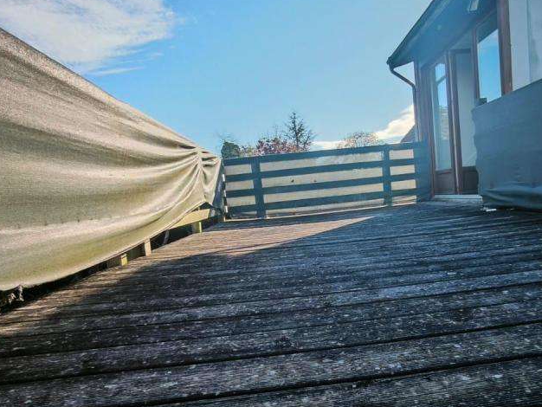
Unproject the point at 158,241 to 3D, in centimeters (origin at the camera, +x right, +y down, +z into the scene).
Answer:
(-101, 36, 398)

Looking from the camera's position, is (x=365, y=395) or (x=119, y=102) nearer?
(x=365, y=395)

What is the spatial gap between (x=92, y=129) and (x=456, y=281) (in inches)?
80.3

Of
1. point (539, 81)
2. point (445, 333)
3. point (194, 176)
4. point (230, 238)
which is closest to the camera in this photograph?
point (445, 333)

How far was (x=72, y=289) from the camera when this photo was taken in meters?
2.07

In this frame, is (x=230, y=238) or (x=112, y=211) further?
(x=230, y=238)

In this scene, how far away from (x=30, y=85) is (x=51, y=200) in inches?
19.6

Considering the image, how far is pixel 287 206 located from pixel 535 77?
4.32 metres

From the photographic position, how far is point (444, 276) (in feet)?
5.13

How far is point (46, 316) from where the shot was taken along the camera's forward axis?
1606mm

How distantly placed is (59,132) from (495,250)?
7.16 feet

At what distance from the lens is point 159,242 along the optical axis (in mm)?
4002

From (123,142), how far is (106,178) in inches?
16.0

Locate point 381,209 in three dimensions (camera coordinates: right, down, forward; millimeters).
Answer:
(1751, 97, 6322)

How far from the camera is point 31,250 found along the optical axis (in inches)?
71.6

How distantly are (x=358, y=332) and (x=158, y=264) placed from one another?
1800mm

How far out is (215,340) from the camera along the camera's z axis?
1153 millimetres

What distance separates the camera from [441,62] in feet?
21.8

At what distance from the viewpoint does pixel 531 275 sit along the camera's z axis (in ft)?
4.64

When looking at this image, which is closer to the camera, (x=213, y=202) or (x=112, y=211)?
(x=112, y=211)

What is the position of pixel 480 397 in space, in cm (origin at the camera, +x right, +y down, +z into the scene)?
(38, 35, 68)

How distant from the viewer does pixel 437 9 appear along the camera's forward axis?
214 inches

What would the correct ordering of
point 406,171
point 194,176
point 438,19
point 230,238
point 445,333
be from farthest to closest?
1. point 406,171
2. point 438,19
3. point 194,176
4. point 230,238
5. point 445,333
